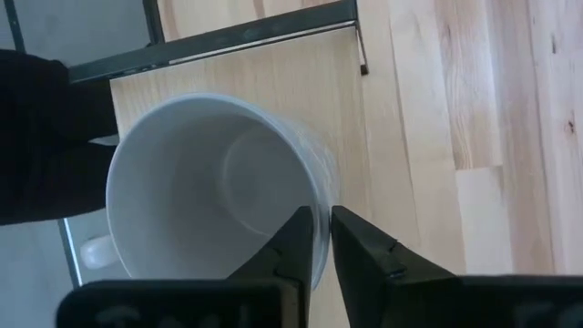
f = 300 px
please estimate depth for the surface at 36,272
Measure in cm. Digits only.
163.9
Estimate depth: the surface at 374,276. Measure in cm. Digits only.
6.4
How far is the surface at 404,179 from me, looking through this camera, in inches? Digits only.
12.8
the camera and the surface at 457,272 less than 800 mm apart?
yes
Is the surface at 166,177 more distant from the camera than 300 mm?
no
